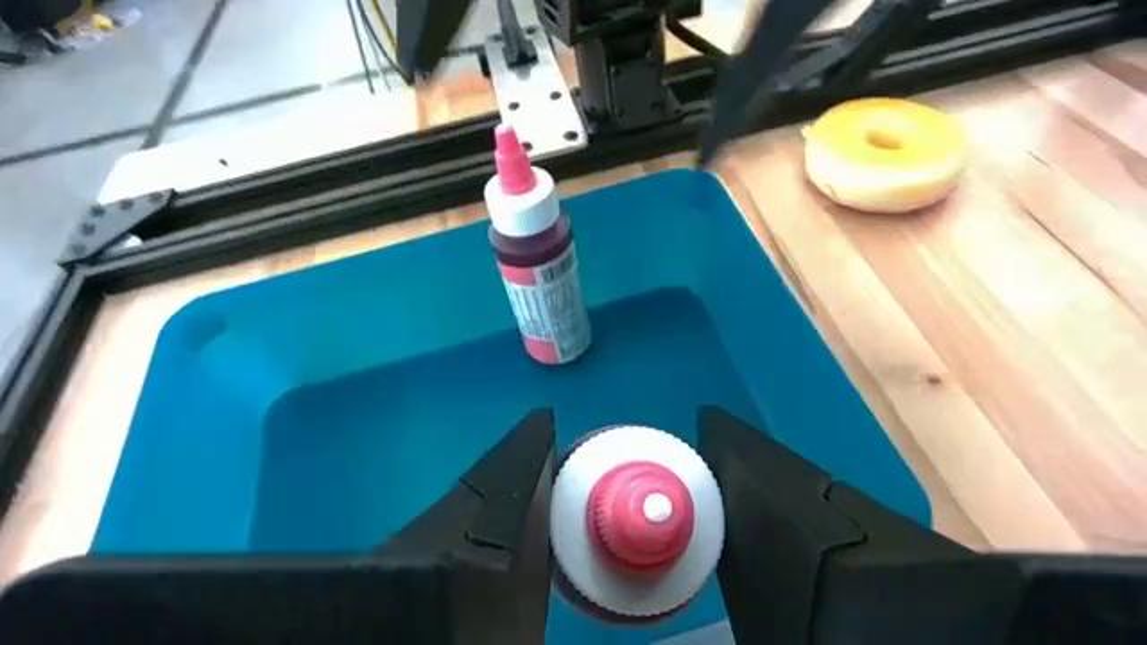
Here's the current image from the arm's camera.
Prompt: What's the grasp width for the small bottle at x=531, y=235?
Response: 1.2 inches.

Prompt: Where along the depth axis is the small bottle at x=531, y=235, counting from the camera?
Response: 8.9 inches.

